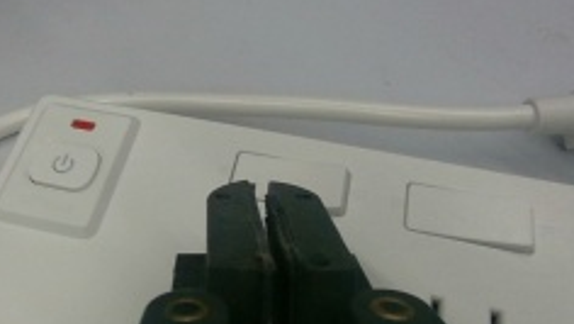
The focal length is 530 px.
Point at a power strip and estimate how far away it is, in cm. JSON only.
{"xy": [570, 276], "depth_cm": 11.9}
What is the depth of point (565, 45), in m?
0.187
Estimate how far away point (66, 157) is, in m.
0.139
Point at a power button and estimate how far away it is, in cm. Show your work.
Position in the image: (64, 164)
Opposite edges: (33, 162), (96, 171)
Apparent size = √((96 - 33)² + (171 - 162)²) = 64 px
Actual size ≈ 1.7 cm
Distance from the camera = focal length × actual size / apparent size = 530 × 1.7 / 64 = 14.1 cm
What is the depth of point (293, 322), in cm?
7.4
